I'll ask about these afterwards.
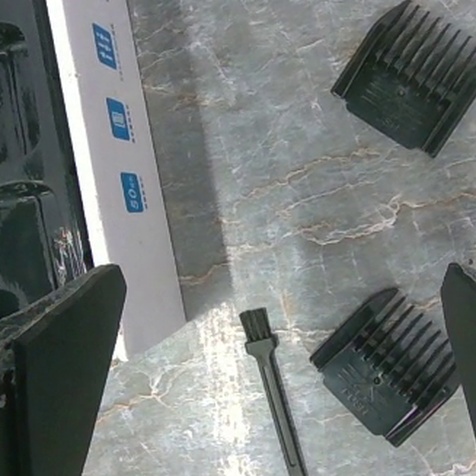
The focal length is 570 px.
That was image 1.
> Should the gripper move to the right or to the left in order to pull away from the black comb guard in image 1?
left
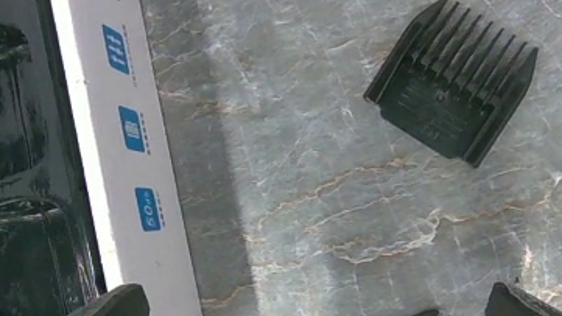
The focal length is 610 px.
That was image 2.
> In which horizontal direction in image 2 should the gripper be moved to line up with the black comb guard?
right
